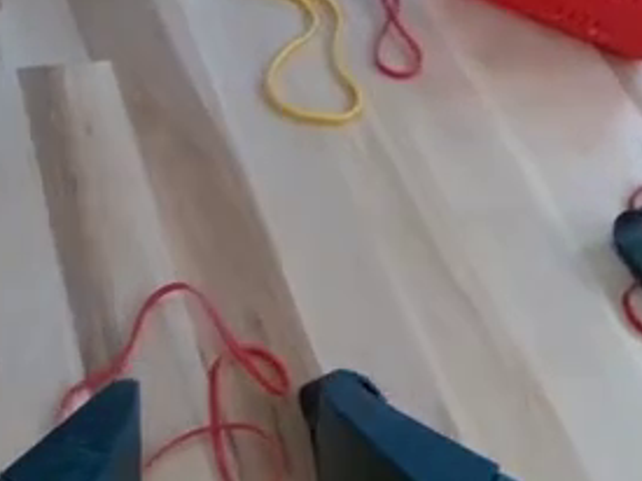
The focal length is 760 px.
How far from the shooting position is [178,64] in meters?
0.358

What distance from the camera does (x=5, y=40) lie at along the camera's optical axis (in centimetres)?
33.4

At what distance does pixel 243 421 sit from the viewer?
0.269 meters

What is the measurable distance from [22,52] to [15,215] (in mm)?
92

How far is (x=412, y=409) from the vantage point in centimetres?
29.4

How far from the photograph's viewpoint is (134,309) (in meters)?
0.280

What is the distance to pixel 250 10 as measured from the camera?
1.290ft

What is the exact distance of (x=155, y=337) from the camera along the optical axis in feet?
0.905

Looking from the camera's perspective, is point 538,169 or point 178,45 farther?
point 538,169

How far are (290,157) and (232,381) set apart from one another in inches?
4.49

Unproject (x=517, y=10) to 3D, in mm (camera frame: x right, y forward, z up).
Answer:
(104, 451, 126)

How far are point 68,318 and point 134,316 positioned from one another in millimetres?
25

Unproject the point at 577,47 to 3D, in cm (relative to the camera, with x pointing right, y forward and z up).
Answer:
(13.4, 45.0, 10.3)

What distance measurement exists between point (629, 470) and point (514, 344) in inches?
2.40

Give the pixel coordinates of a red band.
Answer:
(218, 419)

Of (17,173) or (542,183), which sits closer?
(17,173)

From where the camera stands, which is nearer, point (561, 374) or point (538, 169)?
point (561, 374)

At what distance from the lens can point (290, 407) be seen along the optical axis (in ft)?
0.913
